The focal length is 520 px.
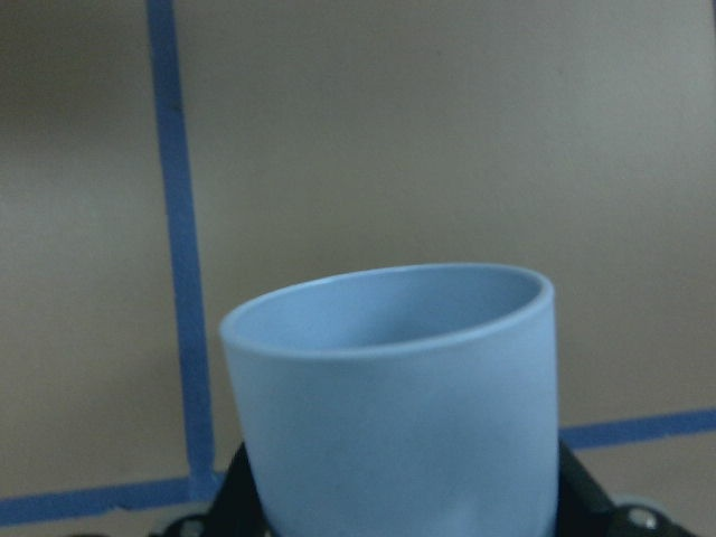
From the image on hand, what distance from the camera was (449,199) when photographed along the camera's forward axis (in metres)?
0.214

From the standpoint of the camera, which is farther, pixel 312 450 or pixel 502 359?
pixel 502 359

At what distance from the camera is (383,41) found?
0.213m

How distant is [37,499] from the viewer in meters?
0.184

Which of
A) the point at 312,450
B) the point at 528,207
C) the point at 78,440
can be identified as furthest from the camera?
the point at 528,207

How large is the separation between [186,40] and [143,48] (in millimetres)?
16

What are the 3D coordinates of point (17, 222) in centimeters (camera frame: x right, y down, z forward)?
(-12.4, -1.8, 18.8)

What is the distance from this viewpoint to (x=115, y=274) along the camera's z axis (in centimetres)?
19.2

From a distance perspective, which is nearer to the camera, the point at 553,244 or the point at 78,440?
the point at 78,440

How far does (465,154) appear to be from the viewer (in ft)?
0.709

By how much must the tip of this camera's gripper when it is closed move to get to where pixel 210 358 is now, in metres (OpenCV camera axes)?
(-0.068, -0.025, 0.036)

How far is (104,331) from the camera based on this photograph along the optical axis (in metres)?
0.191

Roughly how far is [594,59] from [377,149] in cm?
10.7

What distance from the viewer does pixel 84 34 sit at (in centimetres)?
19.4

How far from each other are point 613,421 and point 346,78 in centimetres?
18.2

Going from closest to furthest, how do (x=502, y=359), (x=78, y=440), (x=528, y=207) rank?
(x=502, y=359) → (x=78, y=440) → (x=528, y=207)

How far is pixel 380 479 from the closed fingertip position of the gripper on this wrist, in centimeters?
4.7

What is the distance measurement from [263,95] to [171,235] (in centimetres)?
6.5

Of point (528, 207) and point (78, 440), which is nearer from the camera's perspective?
point (78, 440)

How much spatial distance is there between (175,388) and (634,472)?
0.193 metres

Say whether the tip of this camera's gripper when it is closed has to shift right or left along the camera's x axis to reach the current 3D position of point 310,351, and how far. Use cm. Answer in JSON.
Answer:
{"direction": "left", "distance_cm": 2.3}

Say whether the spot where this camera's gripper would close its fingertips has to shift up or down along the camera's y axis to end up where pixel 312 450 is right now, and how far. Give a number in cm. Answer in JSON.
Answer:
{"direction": "up", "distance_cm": 1.8}

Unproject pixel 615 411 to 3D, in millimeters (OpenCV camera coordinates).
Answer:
(109, 60, 221)

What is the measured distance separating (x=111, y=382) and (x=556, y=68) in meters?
0.221

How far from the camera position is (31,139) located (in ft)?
0.623

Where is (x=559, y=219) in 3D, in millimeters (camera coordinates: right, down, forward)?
(85, -22, 221)

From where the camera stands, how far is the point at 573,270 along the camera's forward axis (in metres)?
0.221
